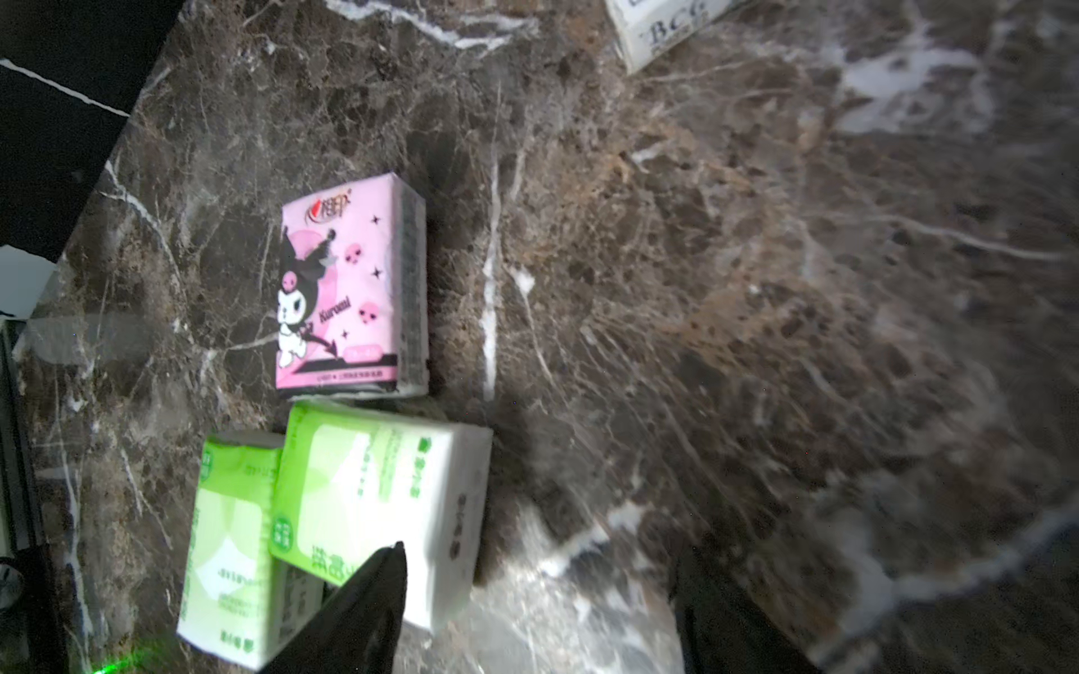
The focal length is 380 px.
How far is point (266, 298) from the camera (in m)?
0.20
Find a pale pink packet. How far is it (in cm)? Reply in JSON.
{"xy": [354, 230], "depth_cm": 13.2}
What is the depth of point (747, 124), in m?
0.11
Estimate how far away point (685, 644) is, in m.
0.09
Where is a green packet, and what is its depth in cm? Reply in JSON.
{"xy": [384, 478], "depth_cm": 11.4}
